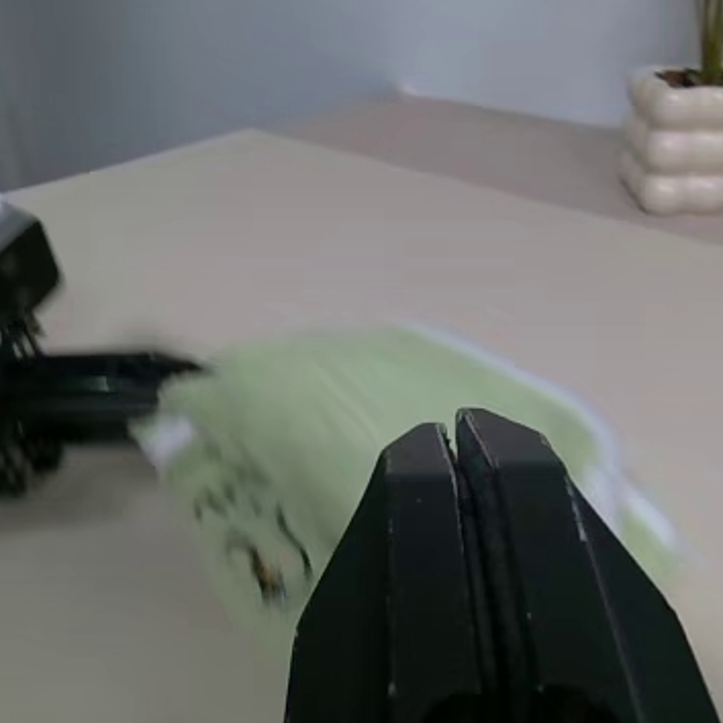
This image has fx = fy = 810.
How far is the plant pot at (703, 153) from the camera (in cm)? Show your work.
Physical span ≈ 7.5 cm
Edge pixels: (697, 212), (711, 88)
Apparent span = √((711 − 697)² + (212 − 88)²) = 125 px
Depth = focal length × physical span / apparent span = 810 × 7.5 / 125 = 48.6 cm
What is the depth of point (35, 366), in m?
0.256
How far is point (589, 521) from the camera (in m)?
0.073
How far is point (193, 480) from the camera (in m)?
0.238
